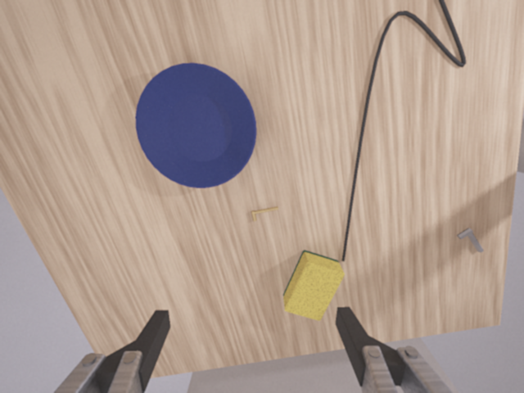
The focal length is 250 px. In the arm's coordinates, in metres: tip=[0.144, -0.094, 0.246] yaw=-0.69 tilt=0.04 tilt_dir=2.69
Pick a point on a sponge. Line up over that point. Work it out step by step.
Sponge: pixel (312, 285)
Spot straight below the gripper: (260, 182)
Gap right in the picture ≈ 0.080 m
Gap up in the picture ≈ -0.152 m
Picture right, in the arm's axes = (cos(yaw), sin(yaw)) = (cos(-0.69), sin(-0.69)) = (0.771, -0.637)
Picture up, in the arm's axes = (-sin(yaw), cos(yaw)) = (0.637, 0.771)
Move = gap right × picture right + gap up × picture up = 0.080 × (0.771, -0.637) + (-0.152) × (0.637, 0.771) = (-0.035, -0.168) m
Goal = tip + move = (0.144, -0.094) + (-0.035, -0.168) = (0.109, -0.262) m
Distance to move = √((-0.035)² + (-0.168)²) = 0.172 m
Lined up before the move (within 0.02 m)? 0.172 ≥ 0.02, so no
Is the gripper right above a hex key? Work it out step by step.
Hex key: pixel (262, 211)
Spot straight below the gripper: (260, 182)
Gap right in the picture ≈ 0.003 m
Gap up in the picture ≈ -0.044 m
Picture right, in the arm's axes = (cos(yaw), sin(yaw)) = (cos(-0.69), sin(-0.69)) = (0.771, -0.637)
Picture up, in the arm's axes = (-sin(yaw), cos(yaw)) = (0.637, 0.771)
Move = gap right × picture right + gap up × picture up = 0.003 × (0.771, -0.637) + (-0.044) × (0.637, 0.771) = (-0.026, -0.036) m
Goal = tip + move = (0.144, -0.094) + (-0.026, -0.036) = (0.118, -0.130) m
Distance to move = √((-0.026)² + (-0.036)²) = 0.044 m
Lined up (within 0.02 m)? 0.044 ≥ 0.02, so no
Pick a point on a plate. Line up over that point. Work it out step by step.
Plate: pixel (196, 125)
Spot straight below the gripper: (260, 182)
Gap right in the picture ≈ -0.089 m
Gap up in the picture ≈ 0.081 m
Picture right, in the arm's axes = (cos(yaw), sin(yaw)) = (cos(-0.69), sin(-0.69)) = (0.771, -0.637)
Picture up, in the arm's axes = (-sin(yaw), cos(yaw)) = (0.637, 0.771)
Move = gap right × picture right + gap up × picture up = -0.089 × (0.771, -0.637) + 0.081 × (0.637, 0.771) = (-0.017, 0.119) m
Goal = tip + move = (0.144, -0.094) + (-0.017, 0.119) = (0.127, 0.025) m
Distance to move = √((-0.017)² + 0.119²) = 0.120 m
Lined up before the move (within 0.02 m)? 0.120 ≥ 0.02, so no
